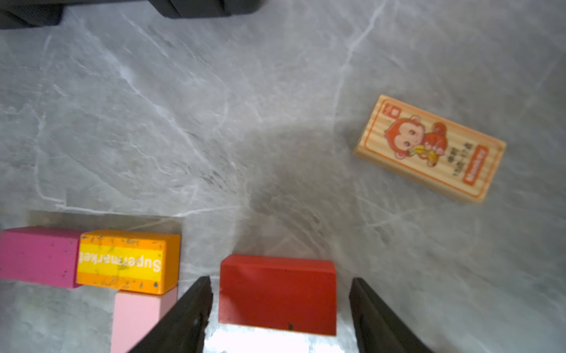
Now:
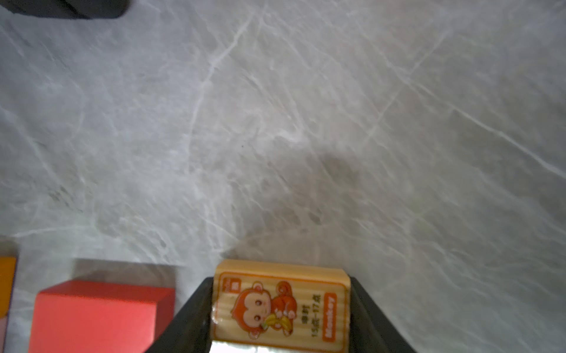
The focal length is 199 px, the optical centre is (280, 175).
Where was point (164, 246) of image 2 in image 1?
[318, 222]
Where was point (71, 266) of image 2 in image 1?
[231, 242]
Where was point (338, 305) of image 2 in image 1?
moved
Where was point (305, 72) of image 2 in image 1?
[449, 48]
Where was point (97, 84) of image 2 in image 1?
[238, 76]
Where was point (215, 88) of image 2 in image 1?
[355, 71]
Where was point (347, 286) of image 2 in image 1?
moved
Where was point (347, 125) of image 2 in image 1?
[501, 98]
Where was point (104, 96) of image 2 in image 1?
[246, 86]
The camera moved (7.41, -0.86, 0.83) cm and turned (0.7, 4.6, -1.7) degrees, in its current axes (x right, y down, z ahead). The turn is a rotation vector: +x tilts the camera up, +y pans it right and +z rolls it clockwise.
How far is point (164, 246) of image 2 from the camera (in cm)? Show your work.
Same point in image 1: (318, 222)
Lens distortion: small
Corrected for the turn = (318, 222) rotated by (-0.7, -4.6, 1.7) degrees = (300, 225)
Parallax in x = 300 - 164 = 136 px
Pixels from centre = 300 - 280 = 20 px
Depth = (focal length × move right - pixels from centre × move ahead) / parallax = (199 × 7.41 - 20 × 0.83) / 136 = (1474.59 - 16.6) / 136 = 1457.99 / 136 = 10.7 cm
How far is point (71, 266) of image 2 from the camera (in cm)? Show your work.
Same point in image 1: (231, 242)
Lens distortion: small, but non-square pixels can throw off triangulation
Depth ≈ 10.9 cm
